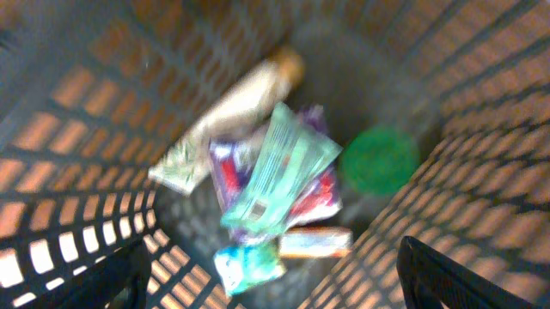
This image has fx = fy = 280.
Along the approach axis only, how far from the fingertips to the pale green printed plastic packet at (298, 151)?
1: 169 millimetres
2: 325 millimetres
1

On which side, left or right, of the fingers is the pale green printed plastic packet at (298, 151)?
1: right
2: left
1

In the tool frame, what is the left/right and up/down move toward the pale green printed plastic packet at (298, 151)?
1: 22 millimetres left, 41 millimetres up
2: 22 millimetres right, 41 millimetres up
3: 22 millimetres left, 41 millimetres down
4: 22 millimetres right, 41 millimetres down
4

